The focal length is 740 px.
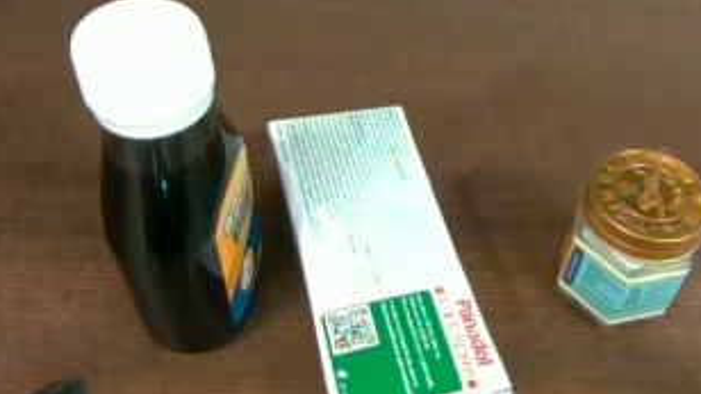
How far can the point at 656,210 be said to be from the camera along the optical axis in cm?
21.9

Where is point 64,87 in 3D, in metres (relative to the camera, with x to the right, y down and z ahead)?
(-0.119, -0.047, 0.331)

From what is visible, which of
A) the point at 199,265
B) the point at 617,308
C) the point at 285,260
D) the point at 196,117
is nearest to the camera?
the point at 196,117

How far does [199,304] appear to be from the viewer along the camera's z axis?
8.99 inches

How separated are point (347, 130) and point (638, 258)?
0.370 ft

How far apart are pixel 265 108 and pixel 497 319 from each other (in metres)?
0.136

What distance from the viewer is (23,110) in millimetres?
322

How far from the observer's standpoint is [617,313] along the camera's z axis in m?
0.243

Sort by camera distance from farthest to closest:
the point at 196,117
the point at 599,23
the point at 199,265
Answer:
the point at 599,23
the point at 199,265
the point at 196,117

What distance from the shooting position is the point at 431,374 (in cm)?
21.3

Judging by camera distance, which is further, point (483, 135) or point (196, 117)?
point (483, 135)

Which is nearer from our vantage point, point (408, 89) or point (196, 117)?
point (196, 117)

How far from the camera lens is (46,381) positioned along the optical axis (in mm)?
245

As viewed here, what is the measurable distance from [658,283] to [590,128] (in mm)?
100

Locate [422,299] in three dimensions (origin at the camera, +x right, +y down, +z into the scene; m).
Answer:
(0.023, 0.031, 0.227)

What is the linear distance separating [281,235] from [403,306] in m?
0.069

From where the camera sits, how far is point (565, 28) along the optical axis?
358mm

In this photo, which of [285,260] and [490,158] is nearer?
[285,260]

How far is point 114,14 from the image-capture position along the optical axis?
182mm

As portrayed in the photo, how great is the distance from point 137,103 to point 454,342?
0.360ft

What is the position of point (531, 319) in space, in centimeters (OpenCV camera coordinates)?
(6.3, 4.3, 25.3)

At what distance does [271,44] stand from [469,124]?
0.334 feet

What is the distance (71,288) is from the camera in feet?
0.871
